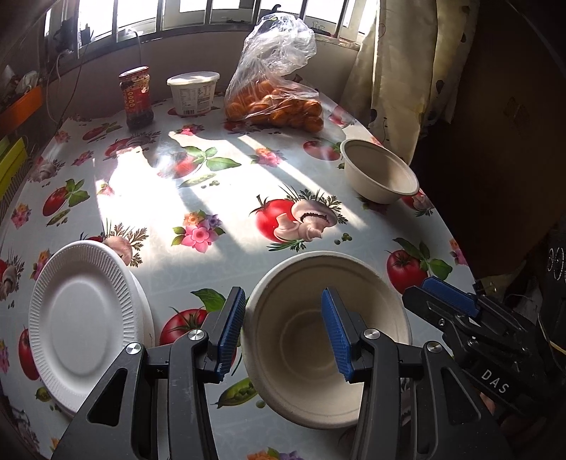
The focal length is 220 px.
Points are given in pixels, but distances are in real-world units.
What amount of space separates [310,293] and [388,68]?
587 millimetres

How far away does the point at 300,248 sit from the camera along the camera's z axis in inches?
9.24

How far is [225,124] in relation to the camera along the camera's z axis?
0.384 meters

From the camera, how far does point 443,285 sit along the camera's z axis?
0.478 ft

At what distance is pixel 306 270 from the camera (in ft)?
0.534

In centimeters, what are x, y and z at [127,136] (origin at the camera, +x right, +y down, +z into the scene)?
(-32.2, -21.2, 33.3)

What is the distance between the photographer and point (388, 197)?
0.855 feet

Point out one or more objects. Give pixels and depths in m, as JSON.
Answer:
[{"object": "curtain", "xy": [400, 71], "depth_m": 0.374}, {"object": "dark jar", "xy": [136, 99], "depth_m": 0.299}, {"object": "white tub", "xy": [194, 93], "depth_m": 0.351}, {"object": "beige paper bowl", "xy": [301, 393], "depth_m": 0.121}, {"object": "table", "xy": [219, 198], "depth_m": 0.259}]

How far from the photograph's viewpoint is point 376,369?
0.187 ft

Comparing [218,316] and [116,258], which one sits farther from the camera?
[116,258]

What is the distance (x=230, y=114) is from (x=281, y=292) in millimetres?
374

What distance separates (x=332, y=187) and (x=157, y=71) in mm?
597

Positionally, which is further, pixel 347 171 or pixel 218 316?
pixel 347 171

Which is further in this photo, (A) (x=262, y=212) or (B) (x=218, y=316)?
(A) (x=262, y=212)

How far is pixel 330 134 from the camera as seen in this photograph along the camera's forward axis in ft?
1.365

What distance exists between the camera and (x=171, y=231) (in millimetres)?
221

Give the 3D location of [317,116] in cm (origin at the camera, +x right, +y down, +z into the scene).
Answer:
(7.3, -24.5, 38.7)

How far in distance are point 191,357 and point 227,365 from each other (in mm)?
16
